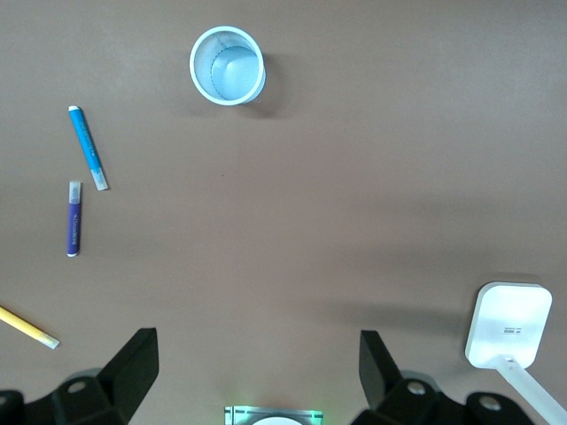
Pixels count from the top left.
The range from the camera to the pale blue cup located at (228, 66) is 0.496 metres.
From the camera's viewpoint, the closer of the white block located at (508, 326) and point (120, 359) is point (120, 359).
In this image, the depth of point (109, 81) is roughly 0.510 metres.
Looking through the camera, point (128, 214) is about 0.567 metres away.
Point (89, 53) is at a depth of 0.500 metres.
